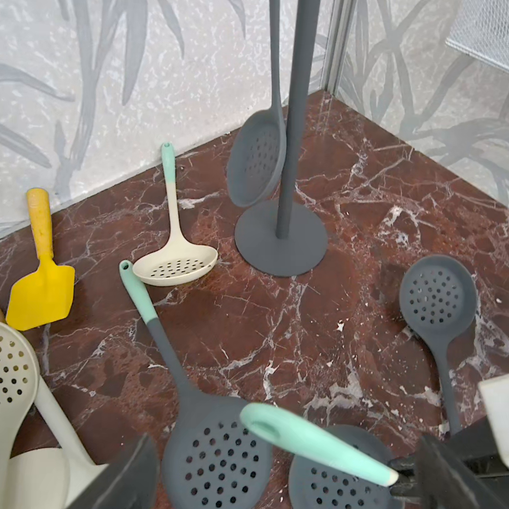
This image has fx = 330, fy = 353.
Lining my fingers up with the yellow scoop at 41,289 takes a sideways move of 29.2 cm left.
From the lens, the yellow scoop at 41,289 is about 39.2 cm away.
